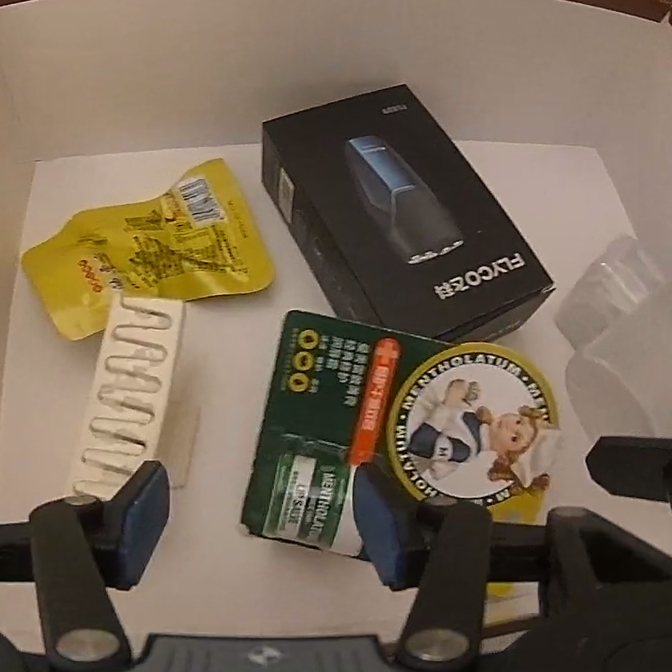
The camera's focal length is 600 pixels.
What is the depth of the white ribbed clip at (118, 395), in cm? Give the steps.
Real span: about 2.9 cm
Edge pixels: (90, 390), (168, 405)
Apparent span = sqrt((168 - 90)^2 + (405 - 390)^2) = 79 px
Depth = focal length * real span / apparent span = 600 * 2.9 / 79 = 22.0 cm
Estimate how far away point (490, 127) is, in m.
0.31
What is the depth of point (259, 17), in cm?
23.8
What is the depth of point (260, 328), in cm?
26.4
